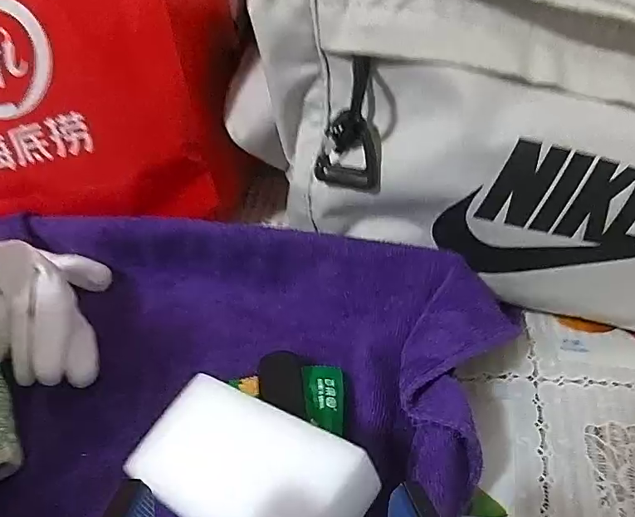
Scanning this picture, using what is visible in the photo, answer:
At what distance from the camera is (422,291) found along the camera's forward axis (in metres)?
0.242

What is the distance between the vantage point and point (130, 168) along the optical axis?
0.297 m

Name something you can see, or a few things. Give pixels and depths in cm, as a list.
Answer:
- red bag [37, 78]: 25.8 cm
- grey bag [552, 145]: 20.8 cm

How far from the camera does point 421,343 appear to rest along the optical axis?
0.216 metres

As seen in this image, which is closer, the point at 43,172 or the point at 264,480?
the point at 264,480

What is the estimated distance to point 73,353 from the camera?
0.236m

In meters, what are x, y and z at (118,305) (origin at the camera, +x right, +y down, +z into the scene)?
(-0.118, 0.025, 0.287)

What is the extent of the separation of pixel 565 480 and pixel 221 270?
0.208 meters

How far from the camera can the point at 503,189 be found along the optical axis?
0.722 ft

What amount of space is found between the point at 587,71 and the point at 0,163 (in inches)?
13.70

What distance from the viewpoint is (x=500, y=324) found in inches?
8.69

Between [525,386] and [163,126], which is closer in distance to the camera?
[525,386]

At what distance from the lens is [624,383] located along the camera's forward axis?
0.224 meters

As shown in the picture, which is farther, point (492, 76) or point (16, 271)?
point (16, 271)

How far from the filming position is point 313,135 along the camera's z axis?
0.259 meters

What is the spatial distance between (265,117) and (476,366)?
0.176m

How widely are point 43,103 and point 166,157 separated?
0.280ft

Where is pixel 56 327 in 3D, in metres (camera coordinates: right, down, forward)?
(-0.131, 0.031, 0.233)
